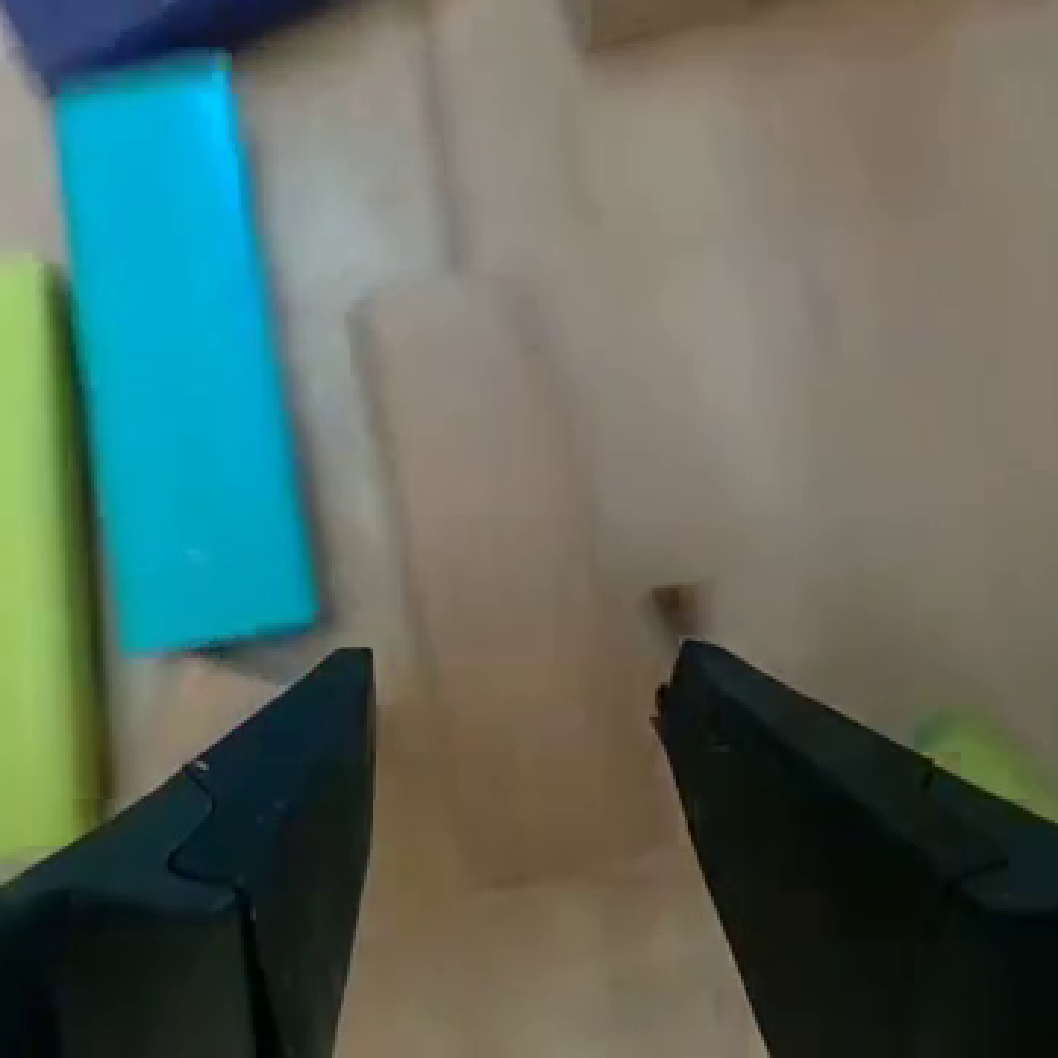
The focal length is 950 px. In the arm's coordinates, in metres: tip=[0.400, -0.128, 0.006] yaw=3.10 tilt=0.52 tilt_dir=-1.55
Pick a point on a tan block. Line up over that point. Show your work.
Tan block: pixel (474, 530)
Going straight down, the gripper lands at: (527, 689)
Gap right in the picture ~ -0.007 m
Gap up in the picture ~ 0.021 m
Picture right, in the arm's axes = (cos(yaw), sin(yaw)) = (cos(3.10), sin(3.10)) = (-0.999, 0.042)
Picture up, in the arm's axes = (-sin(yaw), cos(yaw)) = (-0.042, -0.999)
Move = gap right * picture right + gap up * picture up = -0.007 * (-0.999, 0.042) + 0.021 * (-0.042, -0.999) = (0.006, -0.021) m
Target = tip + move = (0.400, -0.128) + (0.006, -0.021) = (0.406, -0.149) m
Distance to move = sqrt(0.006**2 + (-0.021)**2) = 0.022 m
Lined up already (within 0.02 m)? 0.022 >= 0.02, so no
